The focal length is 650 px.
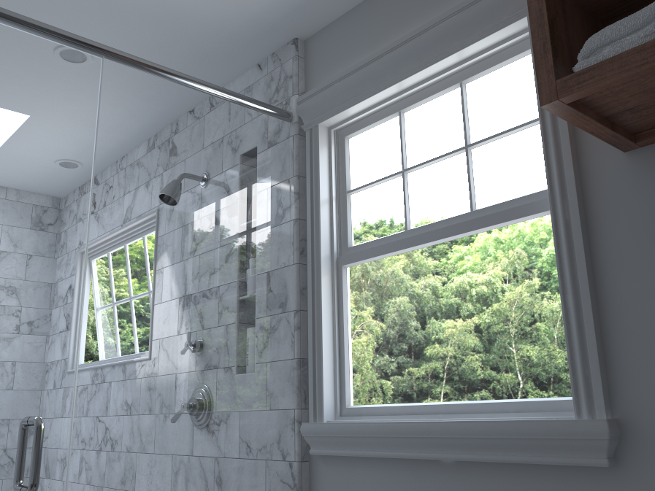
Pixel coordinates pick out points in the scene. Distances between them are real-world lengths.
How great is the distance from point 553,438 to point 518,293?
1290cm

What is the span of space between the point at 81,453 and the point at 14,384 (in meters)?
0.98

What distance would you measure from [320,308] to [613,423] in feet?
3.33

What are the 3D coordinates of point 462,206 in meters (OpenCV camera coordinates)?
(3.15, -0.90, 15.04)

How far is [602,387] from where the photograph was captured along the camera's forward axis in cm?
139

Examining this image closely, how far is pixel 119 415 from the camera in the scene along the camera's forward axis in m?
5.08

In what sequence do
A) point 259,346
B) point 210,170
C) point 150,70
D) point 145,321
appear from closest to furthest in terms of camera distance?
point 150,70 < point 259,346 < point 145,321 < point 210,170

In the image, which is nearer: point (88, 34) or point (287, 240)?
point (88, 34)

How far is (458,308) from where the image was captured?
1413cm

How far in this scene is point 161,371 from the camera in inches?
204

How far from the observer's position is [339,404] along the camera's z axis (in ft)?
6.82

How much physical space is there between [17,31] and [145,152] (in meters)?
1.56

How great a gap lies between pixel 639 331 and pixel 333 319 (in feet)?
3.32

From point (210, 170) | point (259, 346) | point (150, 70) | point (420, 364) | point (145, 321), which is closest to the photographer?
point (150, 70)

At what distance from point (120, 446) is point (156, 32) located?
353 cm

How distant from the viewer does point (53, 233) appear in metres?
6.51

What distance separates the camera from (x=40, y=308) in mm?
6038

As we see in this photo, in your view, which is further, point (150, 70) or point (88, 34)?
point (88, 34)

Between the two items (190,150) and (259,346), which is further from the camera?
(190,150)

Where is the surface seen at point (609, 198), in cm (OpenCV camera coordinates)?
(64, -11, 147)

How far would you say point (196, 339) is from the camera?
530cm

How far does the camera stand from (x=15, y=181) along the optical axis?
639 cm

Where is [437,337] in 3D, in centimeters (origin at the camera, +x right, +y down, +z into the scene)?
(237, 199, 1405)
